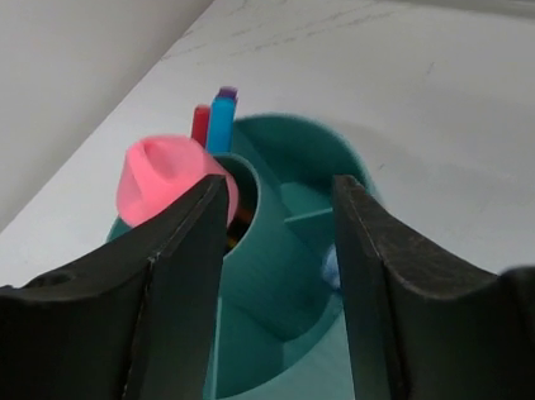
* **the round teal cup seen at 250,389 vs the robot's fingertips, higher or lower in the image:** lower
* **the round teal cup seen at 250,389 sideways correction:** left: 0.013 m
